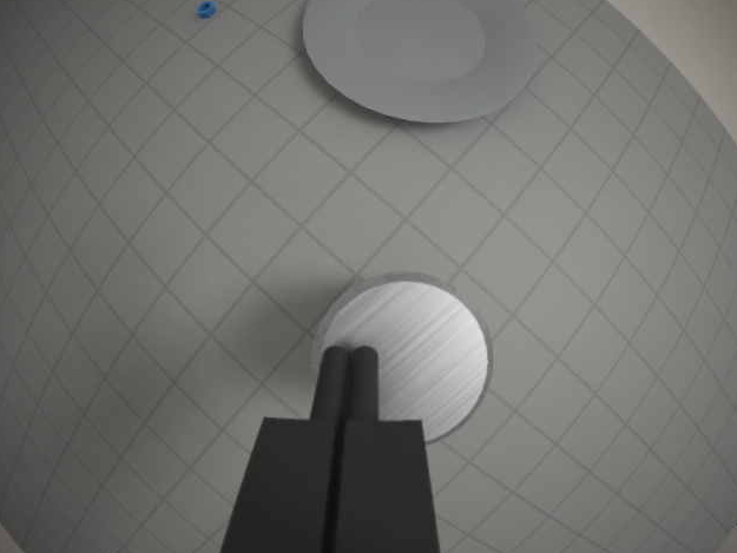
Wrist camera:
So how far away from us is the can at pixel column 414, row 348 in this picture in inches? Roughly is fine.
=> 5 inches
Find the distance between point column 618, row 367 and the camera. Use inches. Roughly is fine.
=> 10 inches
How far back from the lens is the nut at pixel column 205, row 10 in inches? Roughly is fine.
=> 10 inches
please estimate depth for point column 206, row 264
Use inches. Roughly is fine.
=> 10 inches
